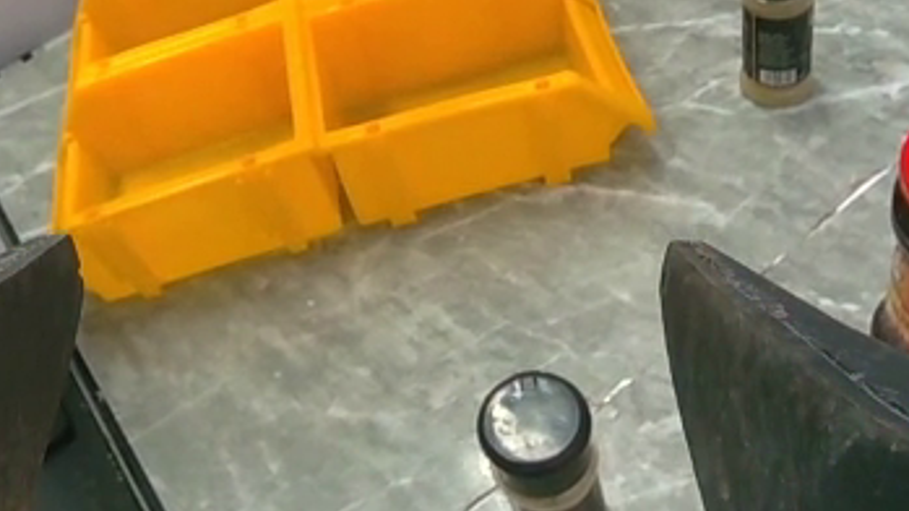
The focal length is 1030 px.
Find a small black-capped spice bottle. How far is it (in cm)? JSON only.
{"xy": [545, 475], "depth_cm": 35.7}
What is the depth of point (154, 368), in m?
0.55
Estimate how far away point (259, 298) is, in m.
0.57
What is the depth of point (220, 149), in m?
0.65
